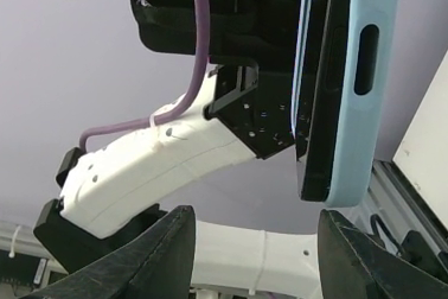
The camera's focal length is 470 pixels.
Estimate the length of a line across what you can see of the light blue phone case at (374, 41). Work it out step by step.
Real size ≈ 1.0 cm
Endpoints: (349, 39), (391, 43)
Apparent size = √((391 - 349)² + (43 - 39)²) = 42 px
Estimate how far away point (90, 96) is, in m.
0.690
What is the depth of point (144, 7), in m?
0.265
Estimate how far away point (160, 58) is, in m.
0.671
